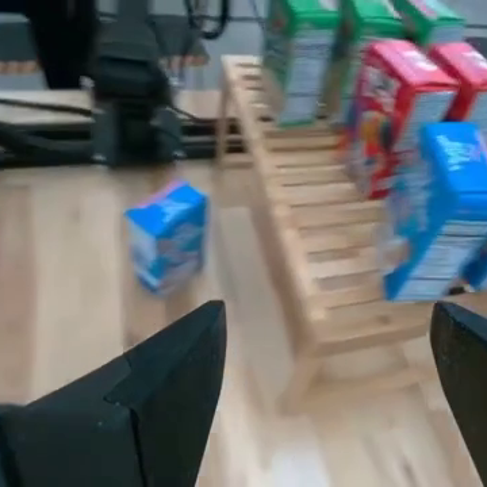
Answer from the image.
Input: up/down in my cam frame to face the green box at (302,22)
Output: up
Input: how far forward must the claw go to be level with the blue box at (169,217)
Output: 321 mm
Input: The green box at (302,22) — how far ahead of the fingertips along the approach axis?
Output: 340 mm
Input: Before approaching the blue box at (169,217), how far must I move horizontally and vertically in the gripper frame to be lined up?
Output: 129 mm to the left, 68 mm down
